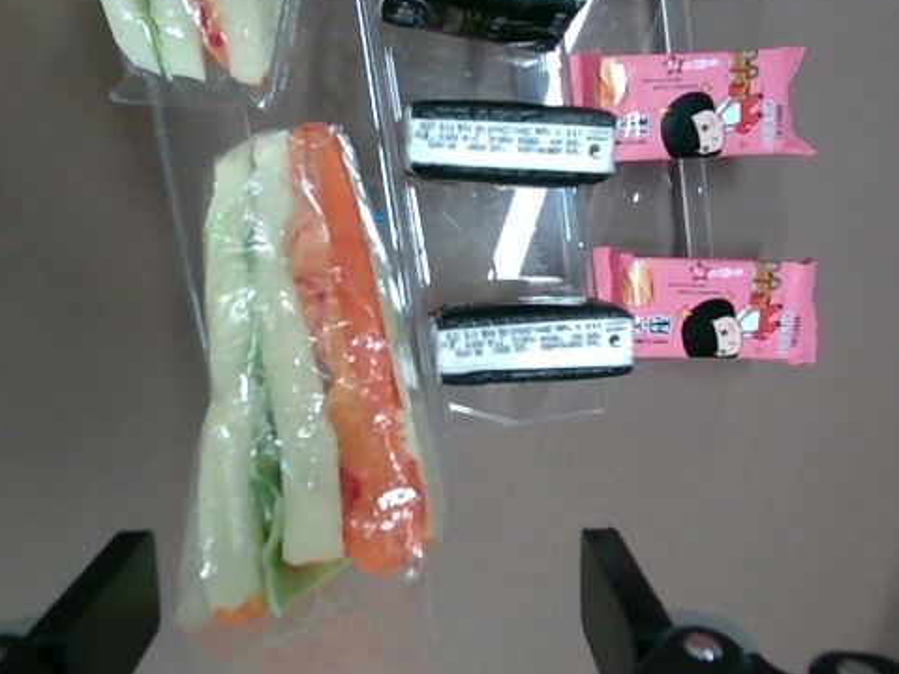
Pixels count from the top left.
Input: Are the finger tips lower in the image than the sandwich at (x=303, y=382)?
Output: Yes.
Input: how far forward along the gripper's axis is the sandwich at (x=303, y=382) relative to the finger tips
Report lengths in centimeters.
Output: I'd say 2.4 centimeters.
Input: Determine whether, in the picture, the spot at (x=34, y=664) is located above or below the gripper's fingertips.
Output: The spot at (x=34, y=664) appears below the gripper's fingertips in the picture.
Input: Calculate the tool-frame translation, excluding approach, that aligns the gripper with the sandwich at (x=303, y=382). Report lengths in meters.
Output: Go 0.019 meters left and 0.028 meters up.
